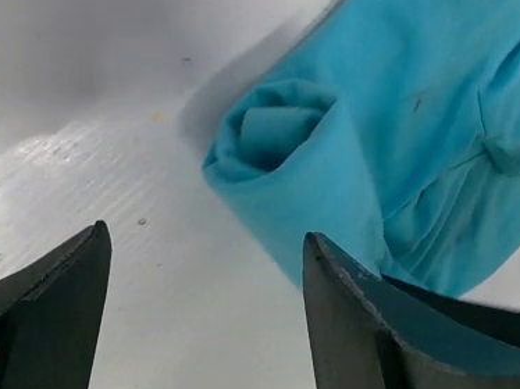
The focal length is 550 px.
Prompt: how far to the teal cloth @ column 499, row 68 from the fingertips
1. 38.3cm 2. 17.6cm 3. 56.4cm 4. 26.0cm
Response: 2

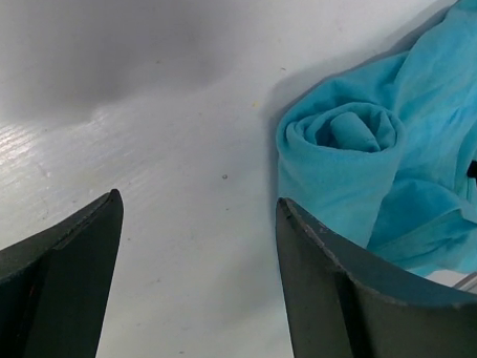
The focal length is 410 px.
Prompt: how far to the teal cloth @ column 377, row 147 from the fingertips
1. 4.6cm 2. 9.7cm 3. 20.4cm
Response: 2

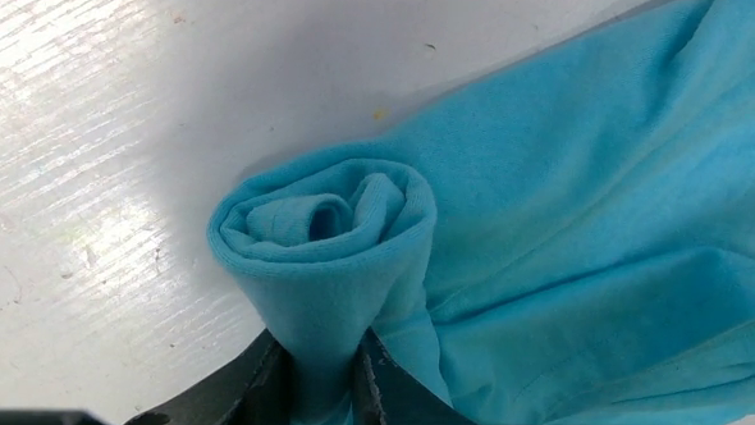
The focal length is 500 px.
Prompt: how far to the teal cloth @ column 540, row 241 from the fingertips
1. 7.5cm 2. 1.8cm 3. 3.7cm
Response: 1

